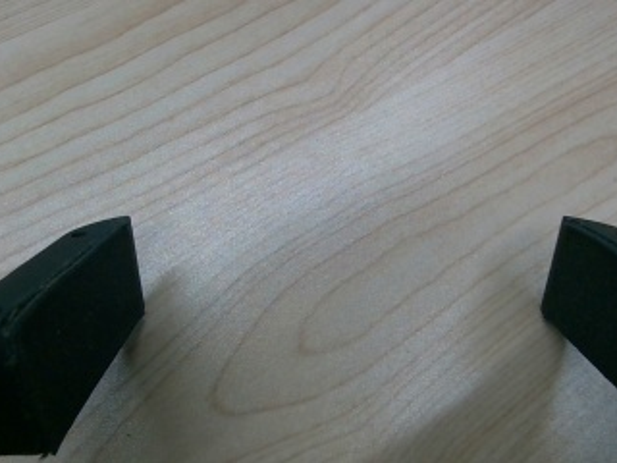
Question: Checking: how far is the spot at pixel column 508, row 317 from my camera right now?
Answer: The depth is 0.096 metres.

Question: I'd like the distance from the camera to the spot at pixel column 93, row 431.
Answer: Estimated at 0.087 metres.

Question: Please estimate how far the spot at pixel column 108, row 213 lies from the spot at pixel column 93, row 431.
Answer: That's roughly 0.051 metres.

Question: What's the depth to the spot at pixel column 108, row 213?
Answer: I'd say 0.106 metres.

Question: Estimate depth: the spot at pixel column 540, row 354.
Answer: I'd say 0.093 metres.

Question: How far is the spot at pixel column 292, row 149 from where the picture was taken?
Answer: I'd estimate 0.114 metres.

